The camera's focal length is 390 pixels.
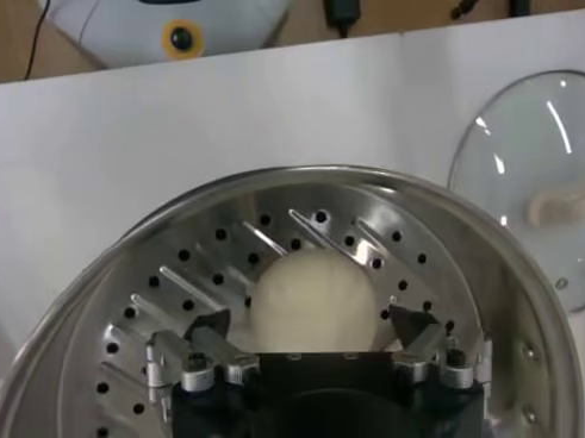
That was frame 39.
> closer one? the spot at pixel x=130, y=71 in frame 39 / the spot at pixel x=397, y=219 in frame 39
The spot at pixel x=397, y=219 in frame 39.
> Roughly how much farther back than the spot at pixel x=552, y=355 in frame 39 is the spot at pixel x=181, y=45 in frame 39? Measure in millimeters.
613 mm.
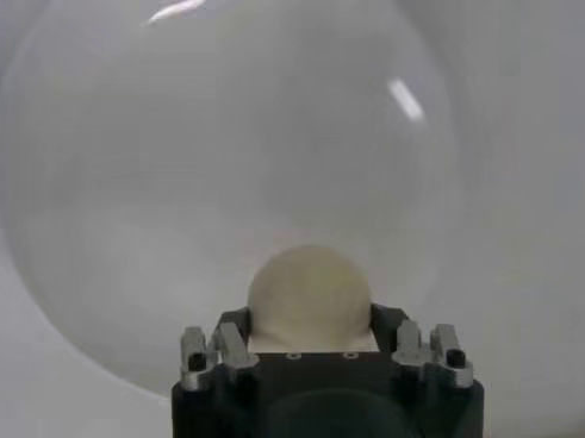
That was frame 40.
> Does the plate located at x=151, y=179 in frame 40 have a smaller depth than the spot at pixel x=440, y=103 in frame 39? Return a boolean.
True
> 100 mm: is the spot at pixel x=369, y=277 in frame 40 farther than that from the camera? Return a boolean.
True
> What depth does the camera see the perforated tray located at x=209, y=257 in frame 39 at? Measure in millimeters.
231 mm.
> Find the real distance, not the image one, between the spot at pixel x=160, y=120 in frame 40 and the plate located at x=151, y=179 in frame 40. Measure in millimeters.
39 mm.
